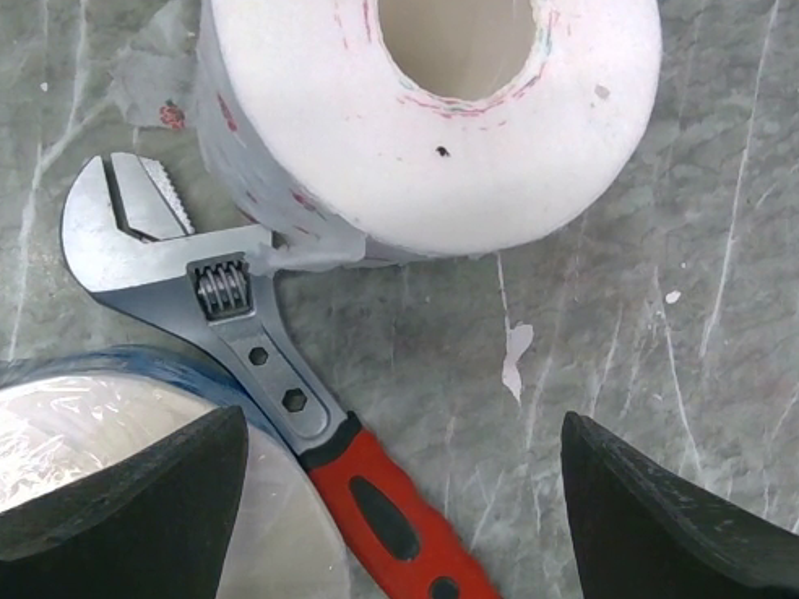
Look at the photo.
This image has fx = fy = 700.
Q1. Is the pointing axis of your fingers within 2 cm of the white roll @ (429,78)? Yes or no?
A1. no

